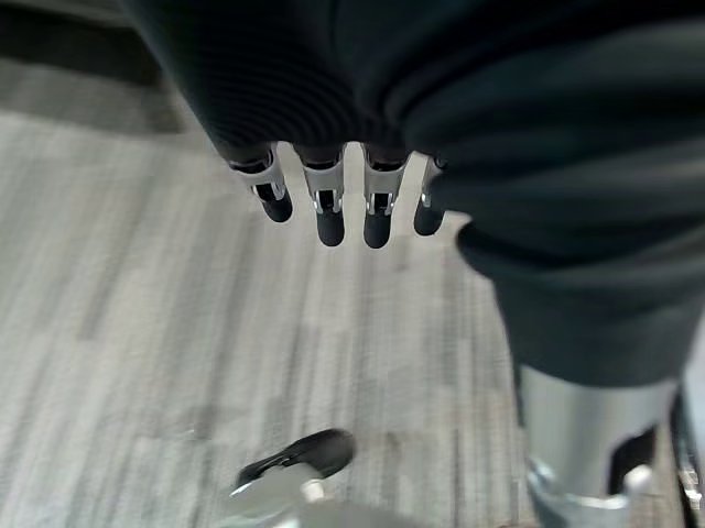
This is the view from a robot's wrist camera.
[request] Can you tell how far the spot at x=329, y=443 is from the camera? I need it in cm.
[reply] 52.1 centimetres
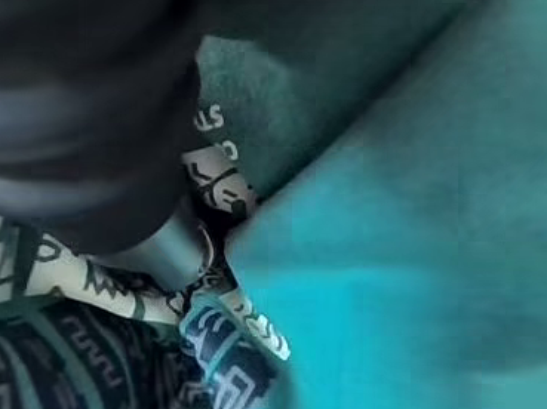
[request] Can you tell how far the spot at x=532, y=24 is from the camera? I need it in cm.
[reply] 10.9 centimetres
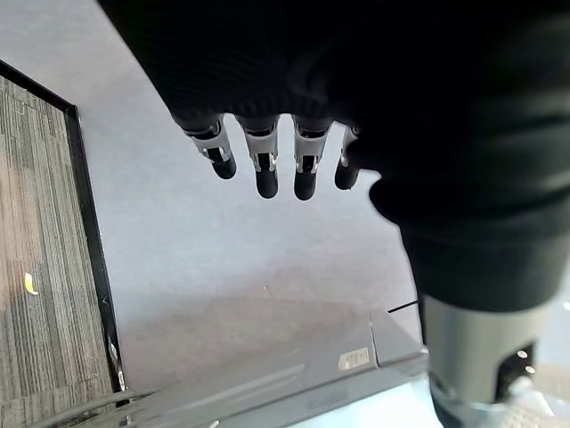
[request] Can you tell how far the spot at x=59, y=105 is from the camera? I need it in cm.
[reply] 92.4 centimetres
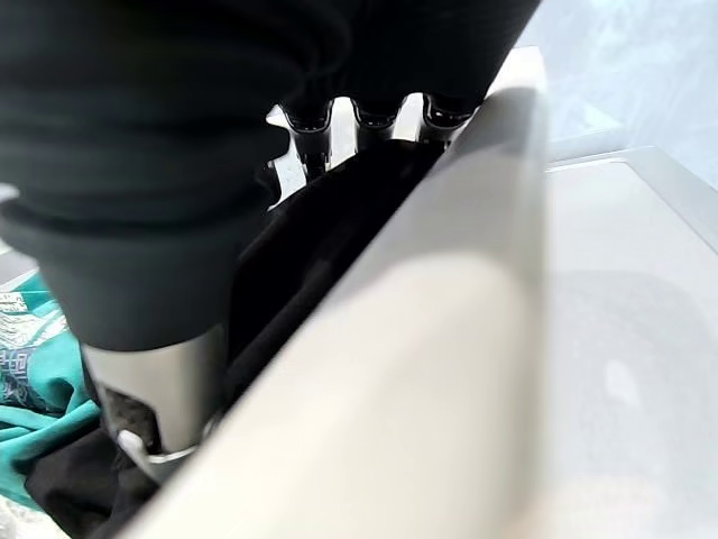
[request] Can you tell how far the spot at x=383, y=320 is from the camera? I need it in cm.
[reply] 7.9 centimetres
